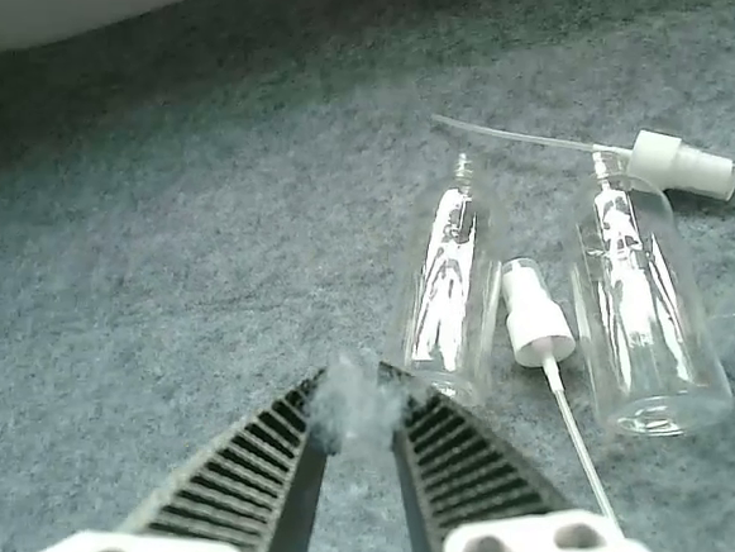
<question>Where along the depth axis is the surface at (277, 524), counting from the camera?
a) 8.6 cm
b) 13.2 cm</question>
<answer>a</answer>
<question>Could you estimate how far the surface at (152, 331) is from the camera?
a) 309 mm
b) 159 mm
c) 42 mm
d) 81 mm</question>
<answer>a</answer>
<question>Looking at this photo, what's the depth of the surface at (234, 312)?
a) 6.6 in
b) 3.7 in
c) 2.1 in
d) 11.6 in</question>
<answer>d</answer>
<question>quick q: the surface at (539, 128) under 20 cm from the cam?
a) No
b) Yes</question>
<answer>a</answer>
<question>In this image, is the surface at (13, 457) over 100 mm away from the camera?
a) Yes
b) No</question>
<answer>a</answer>
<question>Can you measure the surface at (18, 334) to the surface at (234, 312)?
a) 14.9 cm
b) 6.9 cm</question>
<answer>a</answer>
